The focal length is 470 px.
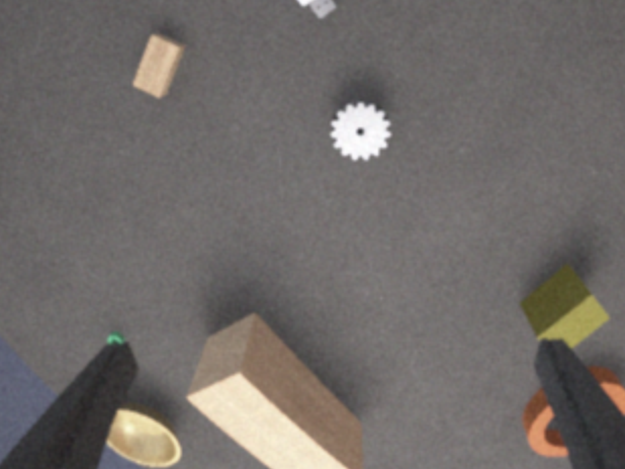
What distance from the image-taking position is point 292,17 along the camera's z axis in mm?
257

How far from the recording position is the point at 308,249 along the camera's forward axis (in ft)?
1.070

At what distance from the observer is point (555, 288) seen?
31.2 cm

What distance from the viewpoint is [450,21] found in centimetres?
25.0

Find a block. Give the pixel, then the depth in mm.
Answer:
(158, 65), 264 mm

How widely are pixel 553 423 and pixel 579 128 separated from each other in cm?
30.0

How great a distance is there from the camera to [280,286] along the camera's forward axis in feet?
1.121

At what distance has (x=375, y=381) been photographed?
0.379 m

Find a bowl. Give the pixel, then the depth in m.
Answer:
[144,435], 0.431 m

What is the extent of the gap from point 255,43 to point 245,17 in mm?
17

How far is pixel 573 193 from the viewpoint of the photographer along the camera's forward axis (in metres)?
0.292

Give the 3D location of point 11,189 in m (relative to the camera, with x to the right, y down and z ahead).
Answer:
(-0.242, -0.033, 0.323)

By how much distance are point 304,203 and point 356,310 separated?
0.307ft

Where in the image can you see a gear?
(354, 120)

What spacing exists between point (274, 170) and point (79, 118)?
0.144m

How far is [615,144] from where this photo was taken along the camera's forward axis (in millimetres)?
273

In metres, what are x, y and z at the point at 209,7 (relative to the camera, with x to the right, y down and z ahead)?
(-0.066, -0.136, 0.257)
